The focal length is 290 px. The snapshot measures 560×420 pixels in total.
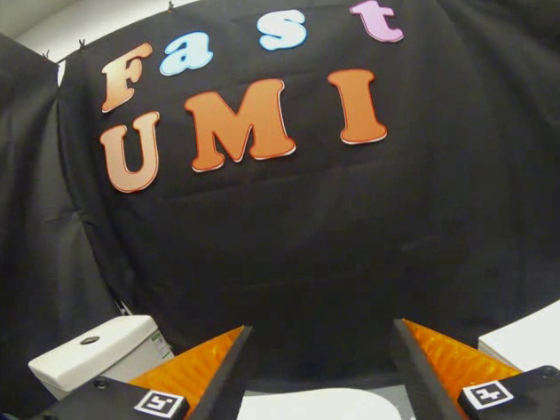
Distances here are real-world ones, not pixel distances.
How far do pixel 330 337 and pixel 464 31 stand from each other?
63.05 inches

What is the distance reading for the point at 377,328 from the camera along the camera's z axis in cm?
98.5

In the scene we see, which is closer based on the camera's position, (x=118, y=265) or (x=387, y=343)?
(x=387, y=343)

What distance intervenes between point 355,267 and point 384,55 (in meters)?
0.96

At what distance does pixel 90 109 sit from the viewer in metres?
1.14

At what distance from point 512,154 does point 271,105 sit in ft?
3.10

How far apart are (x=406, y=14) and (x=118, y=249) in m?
1.78

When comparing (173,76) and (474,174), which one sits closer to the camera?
(474,174)

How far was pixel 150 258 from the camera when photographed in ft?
3.67

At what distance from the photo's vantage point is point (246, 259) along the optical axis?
3.414ft

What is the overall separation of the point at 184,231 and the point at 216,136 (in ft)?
1.40

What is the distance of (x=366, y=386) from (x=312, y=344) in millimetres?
345

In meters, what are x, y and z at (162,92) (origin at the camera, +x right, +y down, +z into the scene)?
(-0.519, -0.566, 1.081)

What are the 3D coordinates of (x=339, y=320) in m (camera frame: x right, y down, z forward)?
(0.213, 0.481, 1.006)

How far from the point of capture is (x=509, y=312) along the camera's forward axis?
0.85 meters

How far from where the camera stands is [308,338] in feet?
3.39

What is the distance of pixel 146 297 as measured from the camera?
3.779 feet

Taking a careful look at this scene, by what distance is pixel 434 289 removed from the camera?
0.94m

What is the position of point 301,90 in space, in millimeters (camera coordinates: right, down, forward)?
(66, -509, 993)

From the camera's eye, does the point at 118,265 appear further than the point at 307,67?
Yes

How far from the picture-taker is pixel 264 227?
1.03 meters
